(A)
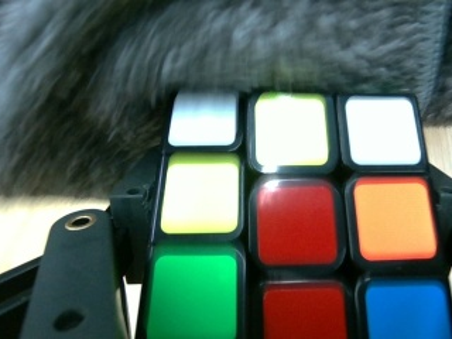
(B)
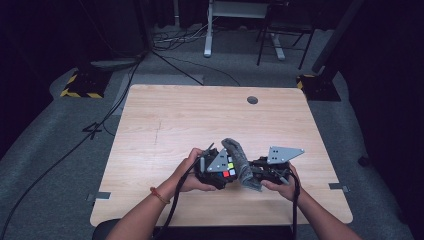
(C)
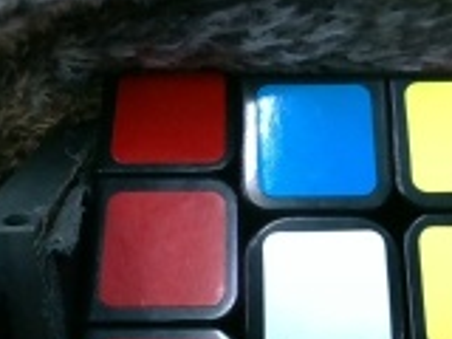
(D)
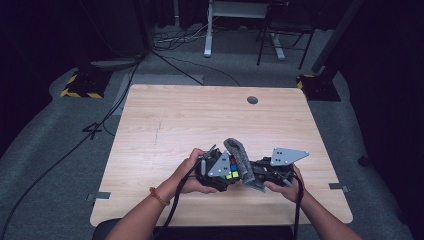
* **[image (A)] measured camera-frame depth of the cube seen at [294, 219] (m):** 0.07
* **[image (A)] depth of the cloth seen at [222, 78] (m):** 0.09
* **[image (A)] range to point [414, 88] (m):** 0.09
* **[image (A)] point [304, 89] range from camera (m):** 0.08
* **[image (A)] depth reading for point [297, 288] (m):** 0.07
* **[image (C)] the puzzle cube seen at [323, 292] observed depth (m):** 0.08
